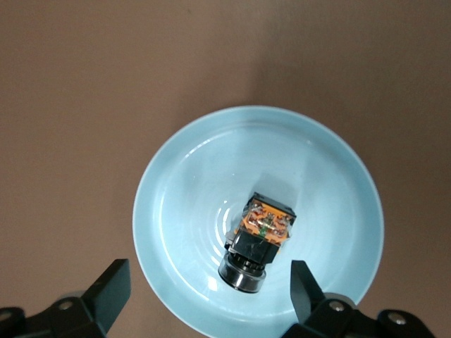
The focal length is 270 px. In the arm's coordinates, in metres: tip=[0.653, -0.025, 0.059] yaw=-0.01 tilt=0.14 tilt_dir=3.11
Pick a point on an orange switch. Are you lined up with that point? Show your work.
Orange switch: at (257, 243)
Where the gripper would land: (222, 249)
Error right in the picture ≈ 0.027 m
Error up in the picture ≈ 0.009 m
Picture right, in the arm's axes = (cos(yaw), sin(yaw)) = (cos(-0.01), sin(-0.01)) = (1.000, -0.010)
Picture up, in the arm's axes = (-sin(yaw), cos(yaw)) = (0.010, 1.000)
Move = error right × picture right + error up × picture up = 0.027 × (1.000, -0.010) + 0.009 × (0.010, 1.000) = (0.027, 0.009) m
New position = tip + move = (0.653, -0.025) + (0.027, 0.009) = (0.680, -0.016) m
Distance to move = √(0.027² + 0.009²) = 0.028 m
Lined up (within 0.02 m)? 0.028 ≥ 0.02, so no
